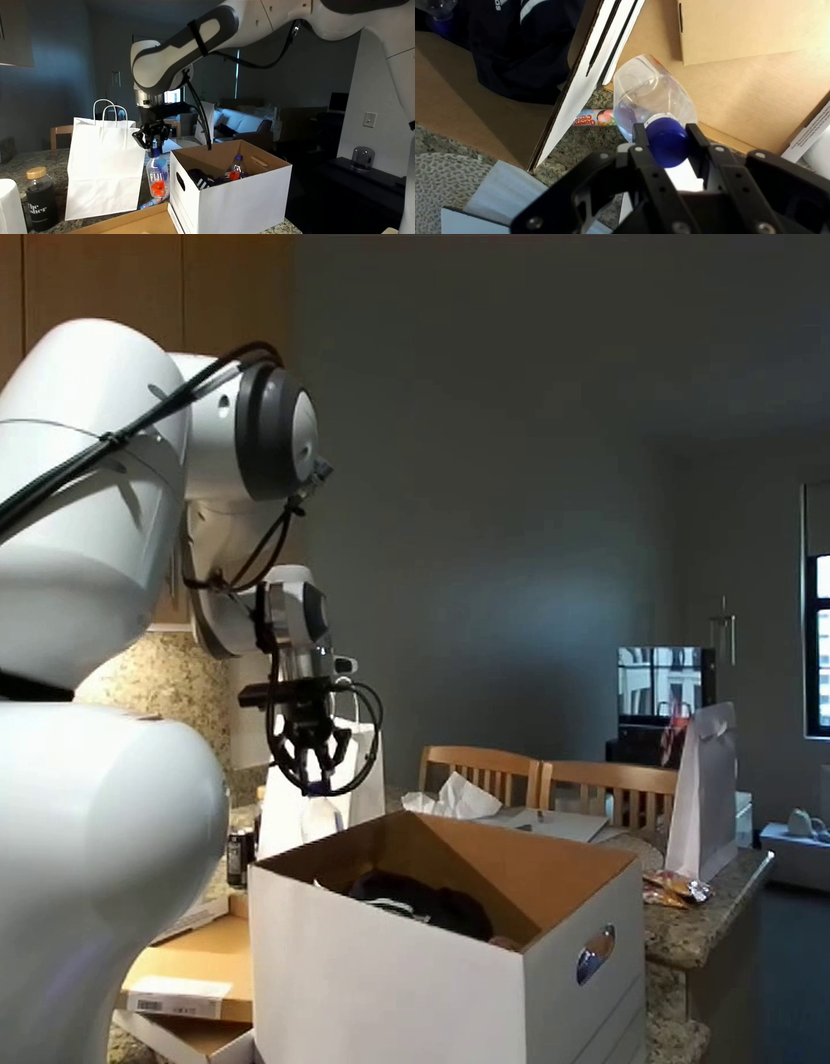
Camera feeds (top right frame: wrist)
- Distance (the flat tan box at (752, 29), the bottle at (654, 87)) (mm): 277
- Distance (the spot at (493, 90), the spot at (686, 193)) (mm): 329
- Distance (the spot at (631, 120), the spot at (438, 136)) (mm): 402
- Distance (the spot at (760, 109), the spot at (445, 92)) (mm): 519
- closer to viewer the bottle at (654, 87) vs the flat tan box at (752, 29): bottle
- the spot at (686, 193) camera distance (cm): 9.7
